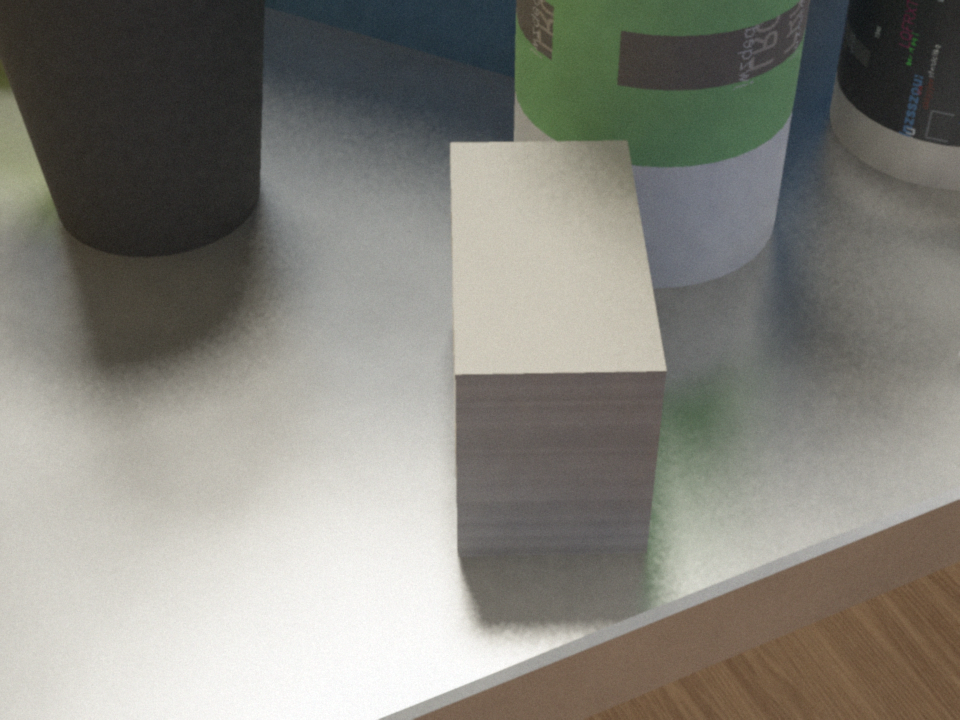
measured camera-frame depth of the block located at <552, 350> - 0.326 m
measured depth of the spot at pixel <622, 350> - 0.326 m
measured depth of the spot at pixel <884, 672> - 1.489 m
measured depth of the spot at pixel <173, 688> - 0.331 m
